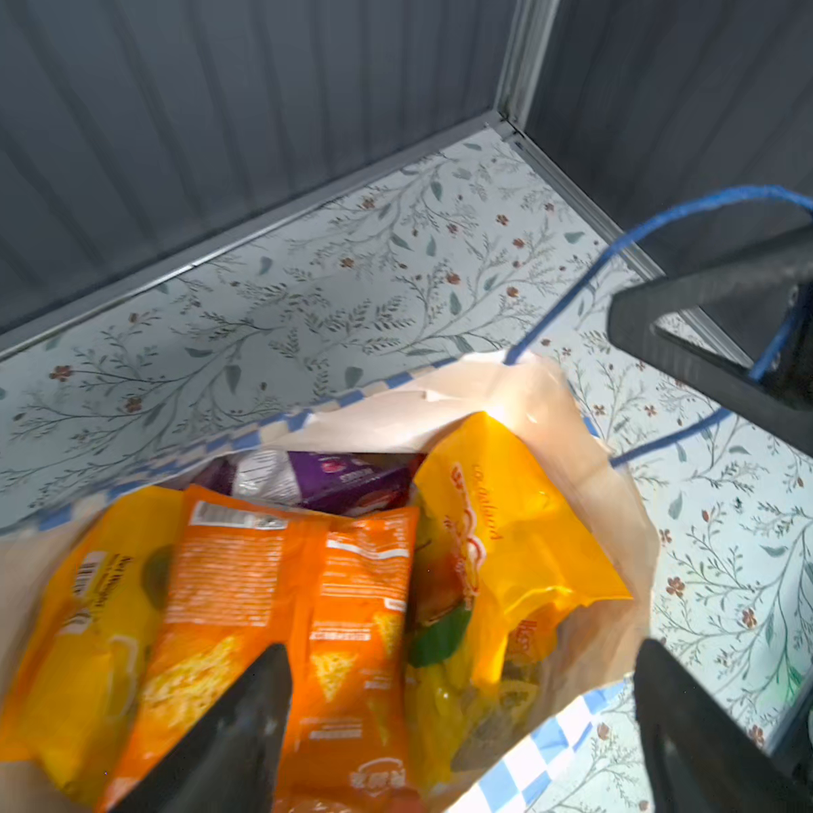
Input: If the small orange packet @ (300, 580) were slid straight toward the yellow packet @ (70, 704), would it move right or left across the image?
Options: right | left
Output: left
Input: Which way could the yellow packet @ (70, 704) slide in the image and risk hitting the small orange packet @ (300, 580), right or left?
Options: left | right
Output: right
